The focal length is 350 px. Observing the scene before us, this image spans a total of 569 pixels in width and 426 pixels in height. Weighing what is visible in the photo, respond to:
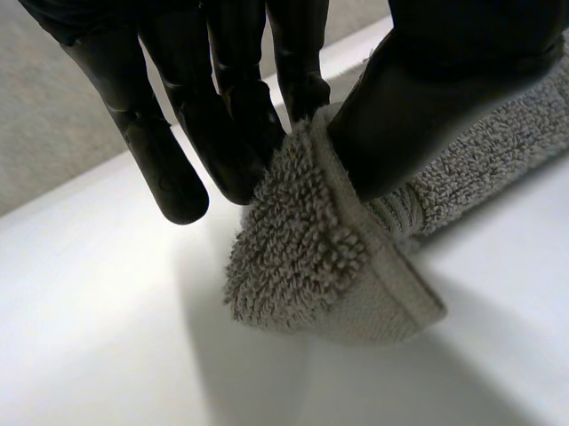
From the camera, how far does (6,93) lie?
54.3 cm

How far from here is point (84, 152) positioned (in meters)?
0.611

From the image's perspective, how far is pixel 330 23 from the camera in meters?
0.704

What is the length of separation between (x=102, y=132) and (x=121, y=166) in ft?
0.416

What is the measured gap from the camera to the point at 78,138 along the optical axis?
60.1 centimetres

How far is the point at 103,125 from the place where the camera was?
60.9cm

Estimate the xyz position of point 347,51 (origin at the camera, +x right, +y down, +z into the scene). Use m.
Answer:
(0.106, -0.283, 0.598)

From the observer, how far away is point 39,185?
60.1 cm

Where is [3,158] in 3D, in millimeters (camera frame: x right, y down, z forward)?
(-464, -95, 569)

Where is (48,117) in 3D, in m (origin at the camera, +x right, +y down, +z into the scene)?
(-0.393, -0.164, 0.574)

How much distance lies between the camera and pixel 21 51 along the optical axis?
53.2 centimetres

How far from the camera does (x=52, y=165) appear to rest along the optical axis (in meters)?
0.599

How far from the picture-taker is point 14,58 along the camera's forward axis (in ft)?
1.745
